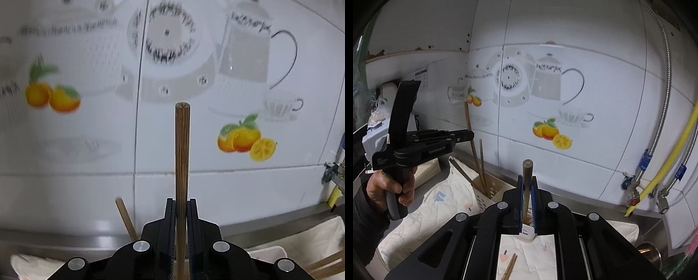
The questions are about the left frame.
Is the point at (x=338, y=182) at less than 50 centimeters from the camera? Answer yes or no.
Yes
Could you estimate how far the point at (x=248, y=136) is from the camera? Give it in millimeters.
263 millimeters
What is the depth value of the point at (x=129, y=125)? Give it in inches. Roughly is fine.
9 inches
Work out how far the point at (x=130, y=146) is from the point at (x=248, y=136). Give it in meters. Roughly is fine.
0.15 meters
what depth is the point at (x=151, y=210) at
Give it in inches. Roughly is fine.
11 inches
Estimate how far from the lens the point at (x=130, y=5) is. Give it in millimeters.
171 millimeters
